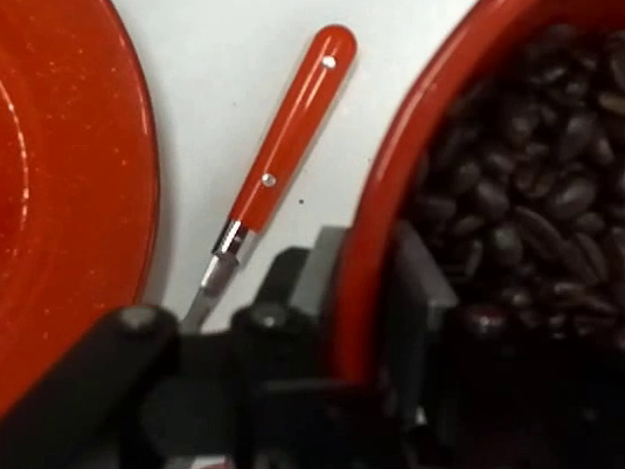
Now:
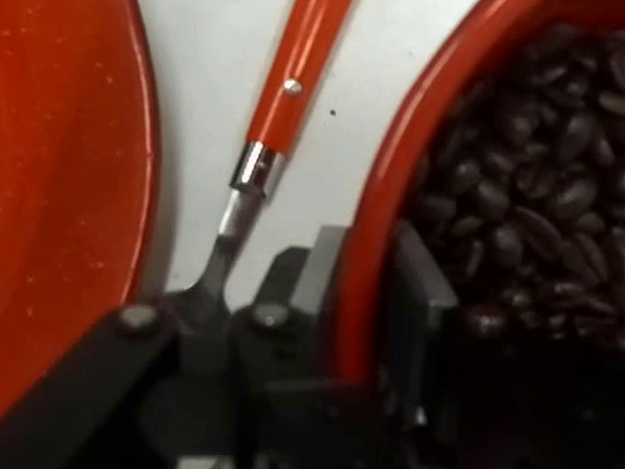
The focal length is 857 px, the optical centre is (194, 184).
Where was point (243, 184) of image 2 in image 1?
[222, 252]
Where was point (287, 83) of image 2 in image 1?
[265, 177]
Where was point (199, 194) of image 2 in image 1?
[186, 259]
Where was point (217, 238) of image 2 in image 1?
[200, 288]
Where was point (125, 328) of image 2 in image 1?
on the gripper
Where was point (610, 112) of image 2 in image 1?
moved
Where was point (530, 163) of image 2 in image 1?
moved
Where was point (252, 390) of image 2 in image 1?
on the gripper
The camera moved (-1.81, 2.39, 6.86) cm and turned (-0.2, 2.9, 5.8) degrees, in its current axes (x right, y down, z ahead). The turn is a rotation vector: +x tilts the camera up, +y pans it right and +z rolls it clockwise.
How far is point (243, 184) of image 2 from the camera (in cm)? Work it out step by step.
In image 1: (222, 252)
Lens distortion: small
Corrected for the turn = (222, 252) rotated by (0.2, -2.9, -5.8) degrees = (185, 248)
Shift in y = 248 - 184 = 64 px
Pixels from centre = 248 - 184 = 64 px
Depth = (focal length * move down - pixels from centre * move ahead) / shift = (857 * 2.39 - 64 * 6.86) / 64 = (2048.23 - 439.04) / 64 = 1609.19 / 64 = 25.1 cm
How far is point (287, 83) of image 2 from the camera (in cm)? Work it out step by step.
In image 1: (265, 177)
Lens distortion: small
Corrected for the turn = (265, 177) rotated by (0.2, -2.9, -5.8) degrees = (220, 169)
Shift in y = 169 - 83 = 86 px
Pixels from centre = 169 - 184 = -15 px
Depth = (focal length * move down - pixels from centre * move ahead) / shift = (857 * 2.39 - (-15) * 6.86) / 86 = (2048.23 - (-102.9)) / 86 = 2151.13 / 86 = 25.0 cm
